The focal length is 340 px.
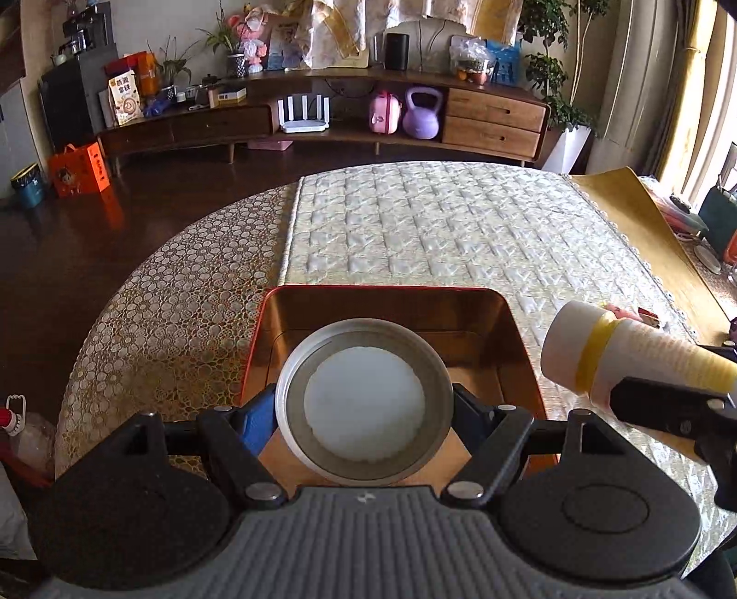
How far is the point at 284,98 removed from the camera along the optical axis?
151.8 cm

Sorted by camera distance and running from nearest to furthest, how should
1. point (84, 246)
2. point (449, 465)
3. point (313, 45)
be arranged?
point (449, 465) < point (84, 246) < point (313, 45)

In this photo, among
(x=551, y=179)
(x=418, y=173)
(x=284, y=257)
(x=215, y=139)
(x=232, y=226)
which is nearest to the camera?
(x=284, y=257)

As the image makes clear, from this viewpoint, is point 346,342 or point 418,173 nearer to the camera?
point 346,342

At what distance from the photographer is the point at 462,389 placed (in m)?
0.133

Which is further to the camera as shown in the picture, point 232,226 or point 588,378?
point 232,226

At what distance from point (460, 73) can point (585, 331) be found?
69.27 inches

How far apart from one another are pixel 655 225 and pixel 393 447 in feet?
2.307

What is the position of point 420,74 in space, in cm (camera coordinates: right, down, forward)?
(28.1, -117.6, 144.2)

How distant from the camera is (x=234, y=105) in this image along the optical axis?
142.4 centimetres

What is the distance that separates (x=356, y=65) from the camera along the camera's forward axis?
57.43 inches

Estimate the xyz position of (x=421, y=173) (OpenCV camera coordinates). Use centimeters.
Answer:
(9.2, -21.9, 53.0)

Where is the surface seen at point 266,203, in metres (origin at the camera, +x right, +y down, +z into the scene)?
(-0.138, -0.147, 0.462)

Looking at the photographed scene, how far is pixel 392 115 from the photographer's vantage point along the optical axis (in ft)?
4.824

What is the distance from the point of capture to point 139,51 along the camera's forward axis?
52.06 inches

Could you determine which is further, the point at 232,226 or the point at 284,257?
the point at 232,226

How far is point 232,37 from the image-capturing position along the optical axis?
52.12 inches

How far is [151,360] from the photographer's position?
0.907 ft

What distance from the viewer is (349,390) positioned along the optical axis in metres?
0.141

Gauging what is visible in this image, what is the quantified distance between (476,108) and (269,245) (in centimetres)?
145.3

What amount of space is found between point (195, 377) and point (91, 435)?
11.9 centimetres

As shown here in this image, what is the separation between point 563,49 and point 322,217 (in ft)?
5.818

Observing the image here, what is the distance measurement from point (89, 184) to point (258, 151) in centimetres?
111.2
